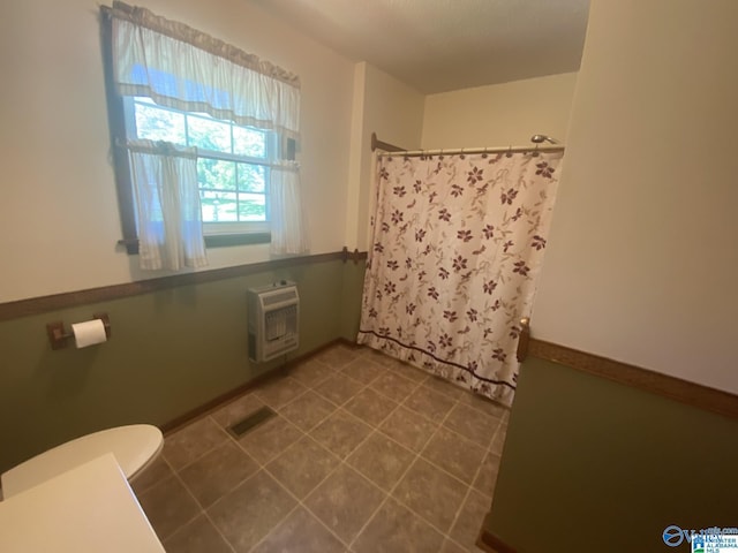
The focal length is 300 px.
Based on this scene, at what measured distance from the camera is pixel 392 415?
6.41 ft

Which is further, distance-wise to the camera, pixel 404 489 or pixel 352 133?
pixel 352 133

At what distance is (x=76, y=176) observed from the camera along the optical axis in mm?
1215

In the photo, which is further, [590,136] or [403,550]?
[403,550]

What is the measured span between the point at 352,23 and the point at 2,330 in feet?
7.23

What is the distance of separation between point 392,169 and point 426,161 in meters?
0.30

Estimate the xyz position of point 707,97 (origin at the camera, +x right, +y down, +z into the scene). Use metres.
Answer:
(0.83, -0.44, 0.74)

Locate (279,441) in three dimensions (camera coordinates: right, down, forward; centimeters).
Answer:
(-50, 93, 169)

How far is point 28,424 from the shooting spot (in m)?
1.25

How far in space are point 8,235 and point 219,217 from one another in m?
0.82

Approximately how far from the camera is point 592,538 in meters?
1.04

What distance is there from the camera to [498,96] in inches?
97.9

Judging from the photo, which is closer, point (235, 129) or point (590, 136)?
point (590, 136)

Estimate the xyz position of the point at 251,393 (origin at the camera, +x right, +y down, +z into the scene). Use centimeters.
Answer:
(-81, 81, 208)

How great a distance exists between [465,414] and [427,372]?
0.51 metres

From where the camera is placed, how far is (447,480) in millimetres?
1516

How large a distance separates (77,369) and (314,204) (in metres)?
1.58

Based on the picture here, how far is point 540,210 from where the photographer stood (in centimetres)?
183

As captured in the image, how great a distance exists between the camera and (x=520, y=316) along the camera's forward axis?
2.00 metres

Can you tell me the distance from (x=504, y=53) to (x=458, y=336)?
77.5 inches

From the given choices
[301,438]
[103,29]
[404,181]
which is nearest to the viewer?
[103,29]

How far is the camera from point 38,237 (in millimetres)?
1168

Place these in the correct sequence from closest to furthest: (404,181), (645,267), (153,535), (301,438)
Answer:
1. (153,535)
2. (645,267)
3. (301,438)
4. (404,181)
